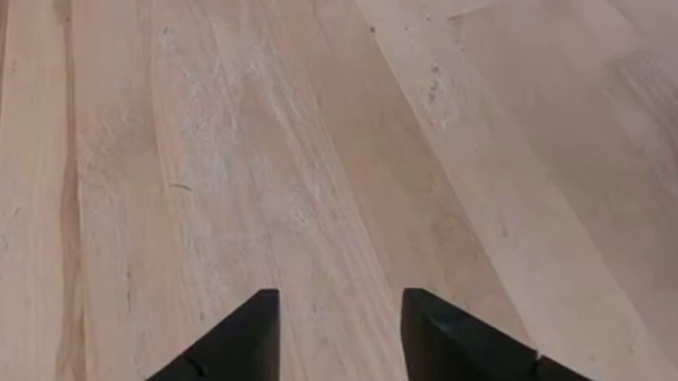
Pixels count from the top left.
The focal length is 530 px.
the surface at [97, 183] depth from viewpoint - 27.8 cm.
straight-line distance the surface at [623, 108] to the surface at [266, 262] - 20.3 cm.
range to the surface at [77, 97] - 31.6 cm.
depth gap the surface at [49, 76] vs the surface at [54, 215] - 6.0 cm.
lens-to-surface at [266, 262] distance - 24.9 cm.
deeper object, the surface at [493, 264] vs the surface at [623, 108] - The surface at [623, 108].
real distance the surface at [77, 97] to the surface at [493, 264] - 25.8 cm.
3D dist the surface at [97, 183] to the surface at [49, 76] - 10.2 cm.
